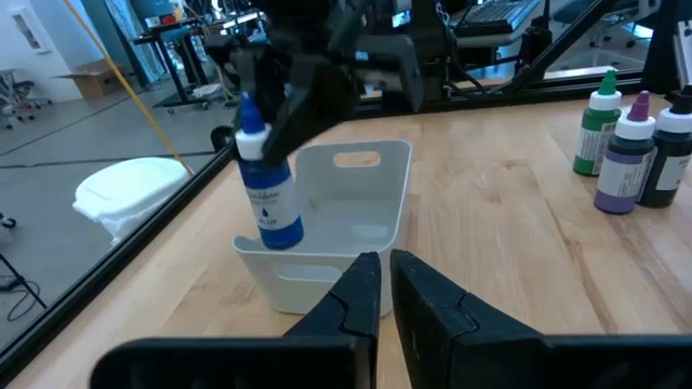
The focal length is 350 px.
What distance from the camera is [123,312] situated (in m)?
0.370

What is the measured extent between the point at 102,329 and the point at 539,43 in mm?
862

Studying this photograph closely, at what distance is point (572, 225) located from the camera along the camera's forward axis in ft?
1.191

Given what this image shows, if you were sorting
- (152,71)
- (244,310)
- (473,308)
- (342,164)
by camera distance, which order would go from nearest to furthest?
(473,308) < (244,310) < (342,164) < (152,71)

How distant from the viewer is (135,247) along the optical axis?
462 mm

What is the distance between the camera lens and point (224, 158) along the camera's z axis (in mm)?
667

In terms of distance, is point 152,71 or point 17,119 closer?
point 152,71

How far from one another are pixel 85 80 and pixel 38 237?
348.3 cm

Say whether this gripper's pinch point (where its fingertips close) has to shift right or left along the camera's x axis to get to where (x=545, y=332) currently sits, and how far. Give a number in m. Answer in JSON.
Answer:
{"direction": "right", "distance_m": 0.142}

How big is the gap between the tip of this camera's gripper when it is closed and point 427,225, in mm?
308

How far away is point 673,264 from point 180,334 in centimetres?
44.9

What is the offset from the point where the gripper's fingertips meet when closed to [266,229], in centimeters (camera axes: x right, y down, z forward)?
(-7.5, 0.5, 16.7)

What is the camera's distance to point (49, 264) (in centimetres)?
195.7

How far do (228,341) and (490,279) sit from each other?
325mm

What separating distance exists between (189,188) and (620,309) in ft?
1.878

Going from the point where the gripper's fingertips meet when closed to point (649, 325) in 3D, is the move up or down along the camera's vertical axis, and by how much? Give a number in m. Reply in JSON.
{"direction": "down", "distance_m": 0.075}

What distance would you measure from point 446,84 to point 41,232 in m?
2.766

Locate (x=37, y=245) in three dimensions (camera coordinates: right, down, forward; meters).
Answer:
(-1.936, 0.290, 2.154)

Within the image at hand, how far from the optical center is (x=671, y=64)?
1.866 feet

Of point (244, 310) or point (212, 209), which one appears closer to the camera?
point (244, 310)

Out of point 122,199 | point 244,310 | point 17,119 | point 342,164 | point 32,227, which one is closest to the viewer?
point 244,310

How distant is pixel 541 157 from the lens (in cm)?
48.7

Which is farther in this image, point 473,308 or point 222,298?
point 222,298

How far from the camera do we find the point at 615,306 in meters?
0.276

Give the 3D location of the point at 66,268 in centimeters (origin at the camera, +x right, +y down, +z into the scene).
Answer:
(-154.7, 38.0, 189.9)

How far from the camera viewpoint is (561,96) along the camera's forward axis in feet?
2.100

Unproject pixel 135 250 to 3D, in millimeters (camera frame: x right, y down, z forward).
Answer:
(-282, 68, 461)
